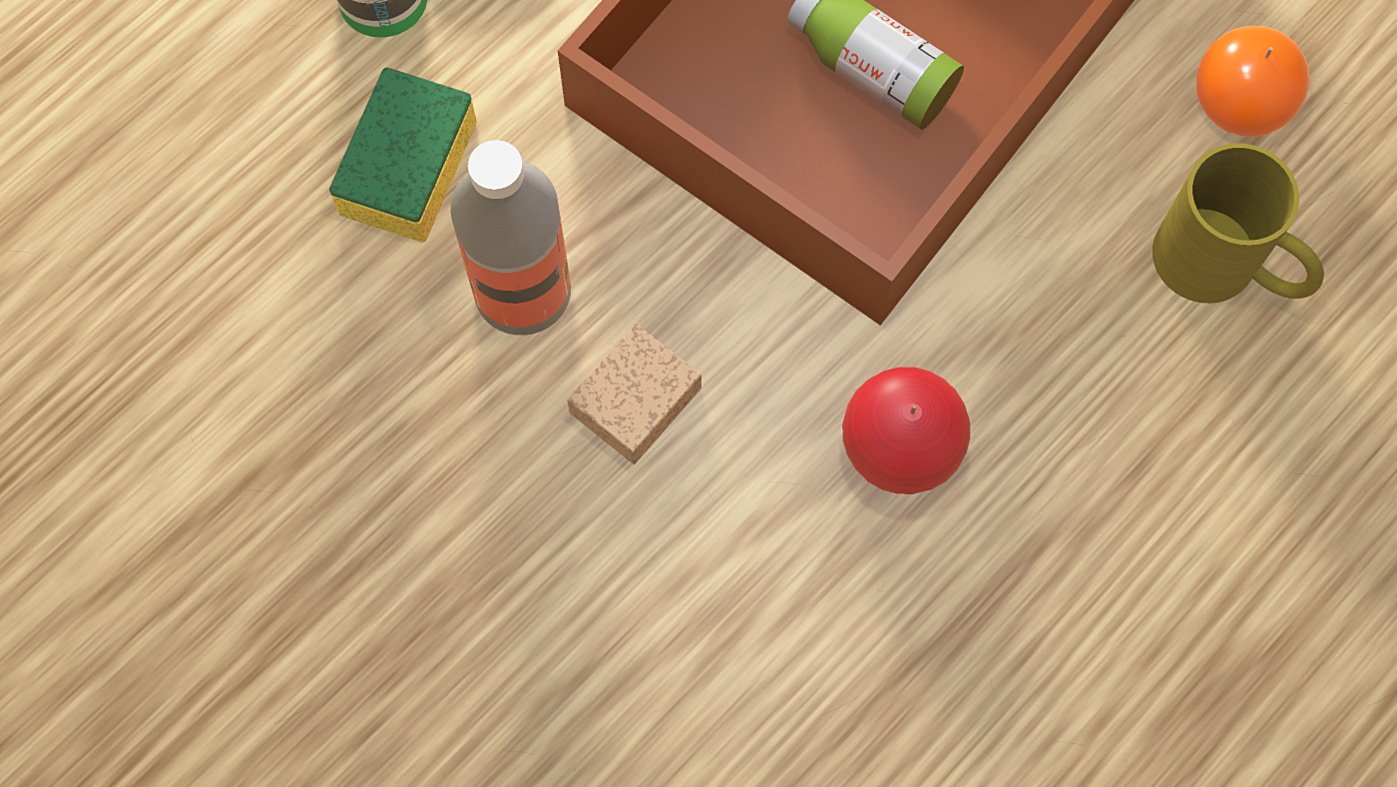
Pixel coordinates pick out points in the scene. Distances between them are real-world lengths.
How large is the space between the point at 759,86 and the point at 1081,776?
0.49 m

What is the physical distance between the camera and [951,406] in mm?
1155

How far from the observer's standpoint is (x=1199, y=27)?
4.311ft

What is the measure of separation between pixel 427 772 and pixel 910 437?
350mm

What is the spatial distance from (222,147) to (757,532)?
1.448 feet

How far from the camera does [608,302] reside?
124.7 centimetres

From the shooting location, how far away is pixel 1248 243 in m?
1.16

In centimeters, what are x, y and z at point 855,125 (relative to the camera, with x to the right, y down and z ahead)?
(10.5, -17.9, 128.5)

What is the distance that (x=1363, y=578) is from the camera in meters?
1.19

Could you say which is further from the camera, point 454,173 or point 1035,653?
point 454,173

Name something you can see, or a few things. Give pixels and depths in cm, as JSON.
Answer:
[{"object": "sponge", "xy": [403, 154], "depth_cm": 123.8}, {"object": "bottle", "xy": [879, 56], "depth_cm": 124.9}]

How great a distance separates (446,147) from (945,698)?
1.538 ft

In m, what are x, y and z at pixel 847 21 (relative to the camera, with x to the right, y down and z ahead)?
(0.097, -0.242, 1.255)

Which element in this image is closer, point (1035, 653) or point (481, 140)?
point (1035, 653)

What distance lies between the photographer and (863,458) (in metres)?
1.16

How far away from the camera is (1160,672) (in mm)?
1169

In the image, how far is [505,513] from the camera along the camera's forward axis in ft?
3.94
